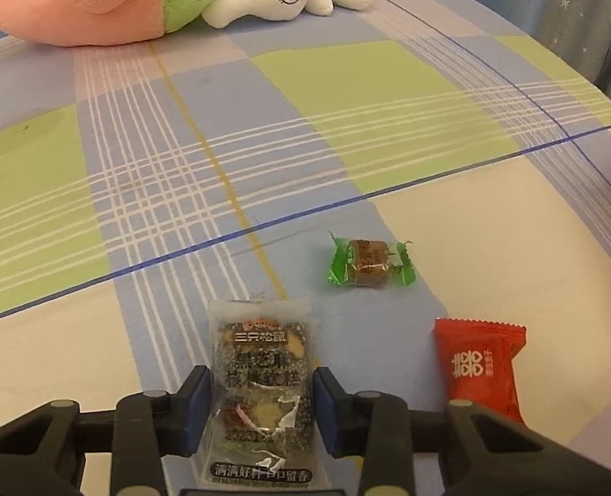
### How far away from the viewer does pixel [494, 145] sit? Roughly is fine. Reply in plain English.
Around 29 centimeters.

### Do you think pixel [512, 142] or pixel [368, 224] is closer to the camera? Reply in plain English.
Pixel [368, 224] is closest.

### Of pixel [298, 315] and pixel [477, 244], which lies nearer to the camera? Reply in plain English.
That's pixel [298, 315].

